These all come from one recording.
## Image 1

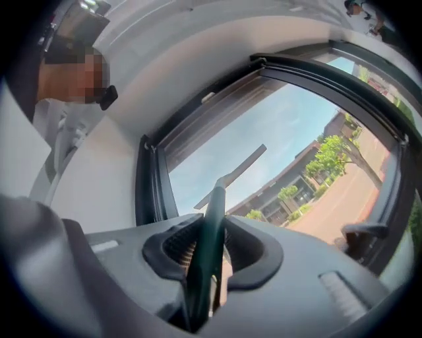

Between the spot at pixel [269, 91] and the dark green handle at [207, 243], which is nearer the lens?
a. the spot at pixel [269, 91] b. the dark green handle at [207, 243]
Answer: b
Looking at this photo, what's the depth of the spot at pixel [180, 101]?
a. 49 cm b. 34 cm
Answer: a
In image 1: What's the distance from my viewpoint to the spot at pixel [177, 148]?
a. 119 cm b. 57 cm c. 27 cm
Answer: b
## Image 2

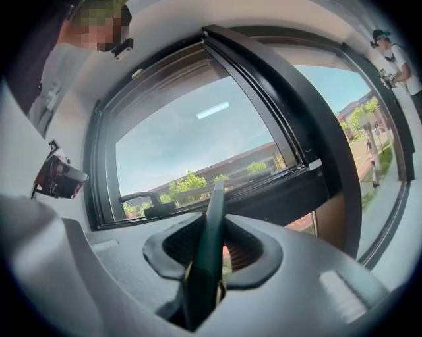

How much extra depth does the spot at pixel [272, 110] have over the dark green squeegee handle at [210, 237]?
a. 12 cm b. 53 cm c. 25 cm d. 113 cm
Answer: a
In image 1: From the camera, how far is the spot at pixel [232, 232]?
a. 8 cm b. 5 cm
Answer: a
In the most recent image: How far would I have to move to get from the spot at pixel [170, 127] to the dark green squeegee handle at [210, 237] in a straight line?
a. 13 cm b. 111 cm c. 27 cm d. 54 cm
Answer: d
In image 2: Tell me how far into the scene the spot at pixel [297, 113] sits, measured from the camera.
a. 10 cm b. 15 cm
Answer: b
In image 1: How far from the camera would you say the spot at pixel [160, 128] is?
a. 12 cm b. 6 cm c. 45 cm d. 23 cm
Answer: c
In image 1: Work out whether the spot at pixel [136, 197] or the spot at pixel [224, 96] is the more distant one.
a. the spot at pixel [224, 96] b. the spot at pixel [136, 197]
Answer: a
